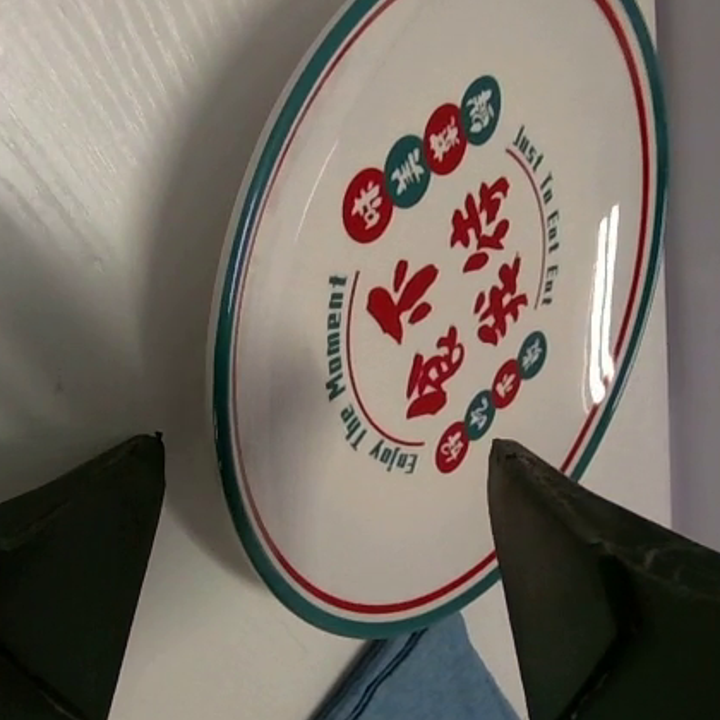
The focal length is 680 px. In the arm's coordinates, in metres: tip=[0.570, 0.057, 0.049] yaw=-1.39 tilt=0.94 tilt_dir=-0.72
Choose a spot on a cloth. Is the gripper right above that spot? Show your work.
Cloth: pixel (417, 714)
Going straight down, the gripper lands at: (261, 425)
Gap right in the picture ≈ 0.075 m
Gap up in the picture ≈ -0.155 m
Picture right, in the arm's axes = (cos(yaw), sin(yaw)) = (cos(-1.39), sin(-1.39)) = (0.180, -0.984)
Picture up, in the arm's axes = (-sin(yaw), cos(yaw)) = (0.984, 0.180)
Move = gap right * picture right + gap up * picture up = 0.075 * (0.180, -0.984) + (-0.155) * (0.984, 0.180) = (-0.139, -0.102) m
Target = tip + move = (0.570, 0.057) + (-0.139, -0.102) = (0.431, -0.045) m
Distance to move = sqrt((-0.139)^2 + (-0.102)^2) = 0.172 m
Lined up (within 0.02 m)? 0.172 >= 0.02, so no
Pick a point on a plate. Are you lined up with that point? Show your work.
Plate: pixel (439, 268)
Going straight down, the gripper lands at: (261, 425)
Gap right in the picture ≈ 0.067 m
Gap up in the picture ≈ 0.029 m
Picture right, in the arm's axes = (cos(yaw), sin(yaw)) = (cos(-1.39), sin(-1.39)) = (0.180, -0.984)
Picture up, in the arm's axes = (-sin(yaw), cos(yaw)) = (0.984, 0.180)
Move = gap right * picture right + gap up * picture up = 0.067 * (0.180, -0.984) + 0.029 * (0.984, 0.180) = (0.041, -0.061) m
Target = tip + move = (0.570, 0.057) + (0.041, -0.061) = (0.611, -0.004) m
Distance to move = sqrt(0.041^2 + (-0.061)^2) = 0.073 m
Lined up (within 0.02 m)? 0.073 >= 0.02, so no
